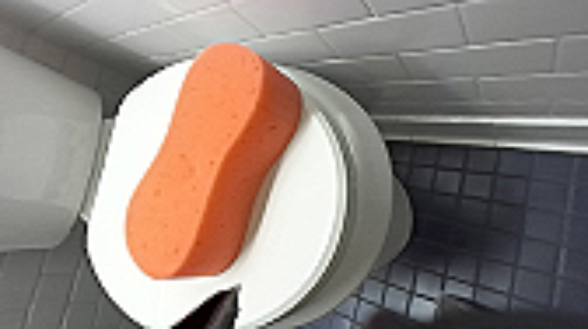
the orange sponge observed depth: 26.3cm
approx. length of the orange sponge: 21.5cm
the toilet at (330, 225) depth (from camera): 25.7cm
